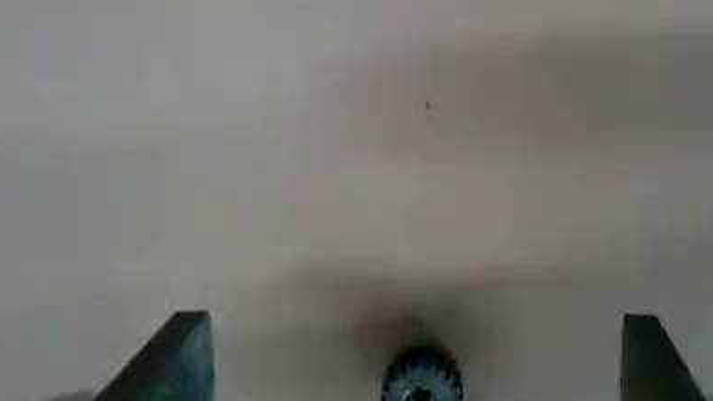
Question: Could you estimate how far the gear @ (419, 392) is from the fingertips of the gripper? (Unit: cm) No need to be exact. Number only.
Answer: 4

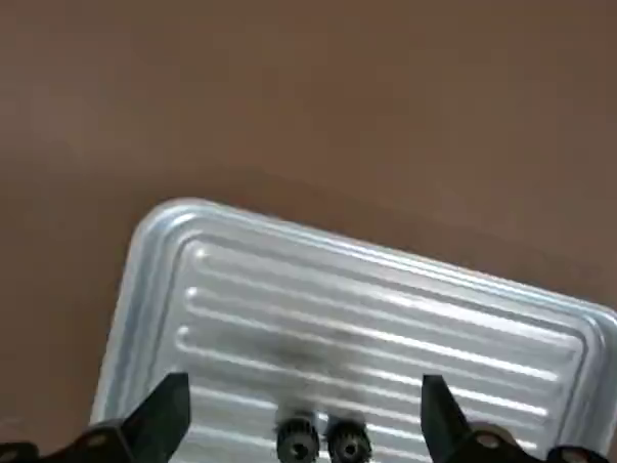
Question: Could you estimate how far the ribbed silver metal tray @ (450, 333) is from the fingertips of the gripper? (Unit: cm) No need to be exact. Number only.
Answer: 9

